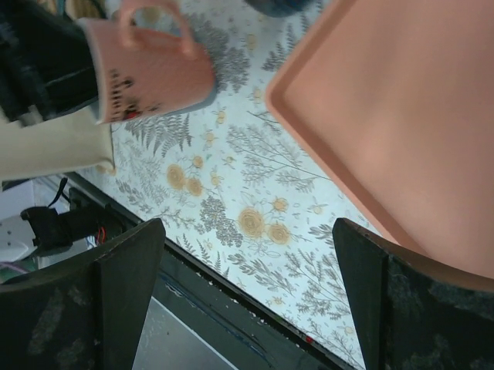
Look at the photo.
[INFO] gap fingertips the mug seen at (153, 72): 12.8 cm
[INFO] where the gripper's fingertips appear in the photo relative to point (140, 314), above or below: above
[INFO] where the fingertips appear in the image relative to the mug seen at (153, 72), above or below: below
